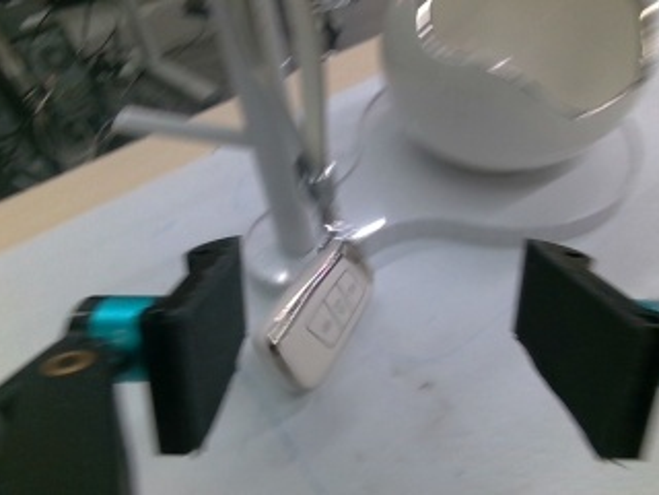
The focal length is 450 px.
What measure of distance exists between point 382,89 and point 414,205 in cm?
11.8

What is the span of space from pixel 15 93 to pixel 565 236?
1.481 m

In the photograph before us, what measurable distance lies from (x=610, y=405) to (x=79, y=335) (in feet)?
0.304

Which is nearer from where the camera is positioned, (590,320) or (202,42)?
(590,320)

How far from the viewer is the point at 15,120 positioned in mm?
1167

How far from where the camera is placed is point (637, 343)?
0.069 meters

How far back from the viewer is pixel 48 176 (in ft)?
4.188

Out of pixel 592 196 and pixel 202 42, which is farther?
pixel 202 42

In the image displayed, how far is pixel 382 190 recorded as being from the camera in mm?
252

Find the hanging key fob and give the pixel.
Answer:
[318, 314]

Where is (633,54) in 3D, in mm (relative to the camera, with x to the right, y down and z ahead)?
(154, -97, 221)

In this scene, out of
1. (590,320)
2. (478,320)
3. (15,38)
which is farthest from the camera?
(15,38)

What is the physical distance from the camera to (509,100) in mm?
190

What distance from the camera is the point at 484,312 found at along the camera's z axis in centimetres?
21.2

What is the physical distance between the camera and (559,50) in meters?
0.259

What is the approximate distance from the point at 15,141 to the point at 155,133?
1308mm

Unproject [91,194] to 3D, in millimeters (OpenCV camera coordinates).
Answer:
(-165, -37, 313)

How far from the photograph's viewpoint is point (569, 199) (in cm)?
23.7
